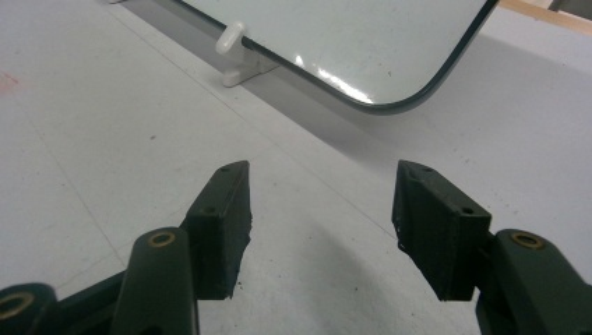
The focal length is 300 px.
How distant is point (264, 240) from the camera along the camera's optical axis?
13.5cm

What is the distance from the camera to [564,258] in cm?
6.0

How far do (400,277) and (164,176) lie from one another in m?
0.122

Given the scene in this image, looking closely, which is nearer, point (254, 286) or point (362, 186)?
point (254, 286)

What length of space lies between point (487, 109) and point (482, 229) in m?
0.166

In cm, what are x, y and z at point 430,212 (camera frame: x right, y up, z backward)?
(3.5, -1.2, -7.8)

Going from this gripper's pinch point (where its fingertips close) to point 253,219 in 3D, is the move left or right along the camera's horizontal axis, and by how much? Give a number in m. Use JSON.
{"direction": "left", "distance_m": 0.028}

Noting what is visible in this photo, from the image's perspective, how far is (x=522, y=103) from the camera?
206 millimetres

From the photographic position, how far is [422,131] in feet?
0.604

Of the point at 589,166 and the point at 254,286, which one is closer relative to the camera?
the point at 254,286

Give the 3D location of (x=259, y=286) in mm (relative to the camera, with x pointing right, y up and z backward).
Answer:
(-15, -48, -122)

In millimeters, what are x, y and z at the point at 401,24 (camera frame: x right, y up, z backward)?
(51, 69, -145)

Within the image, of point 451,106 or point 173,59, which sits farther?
point 173,59

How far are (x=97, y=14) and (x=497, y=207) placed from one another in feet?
1.080

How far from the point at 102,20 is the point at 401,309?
11.93 inches

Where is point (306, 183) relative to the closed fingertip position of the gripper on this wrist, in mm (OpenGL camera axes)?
(-3, -2, -44)

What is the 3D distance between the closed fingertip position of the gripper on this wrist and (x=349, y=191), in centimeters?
4.5

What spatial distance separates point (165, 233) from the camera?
0.223ft

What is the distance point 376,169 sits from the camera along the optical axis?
16.3 cm

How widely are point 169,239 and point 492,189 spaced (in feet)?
0.528

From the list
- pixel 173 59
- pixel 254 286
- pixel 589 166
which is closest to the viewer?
pixel 254 286

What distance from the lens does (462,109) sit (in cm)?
20.0

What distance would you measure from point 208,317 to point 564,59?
0.319 metres

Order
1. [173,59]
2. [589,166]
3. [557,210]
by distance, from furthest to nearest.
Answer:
[173,59]
[589,166]
[557,210]

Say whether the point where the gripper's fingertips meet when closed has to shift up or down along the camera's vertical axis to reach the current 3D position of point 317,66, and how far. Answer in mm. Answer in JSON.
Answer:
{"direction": "up", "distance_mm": 60}

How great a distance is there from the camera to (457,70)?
0.749 ft

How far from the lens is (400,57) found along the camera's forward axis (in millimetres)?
144
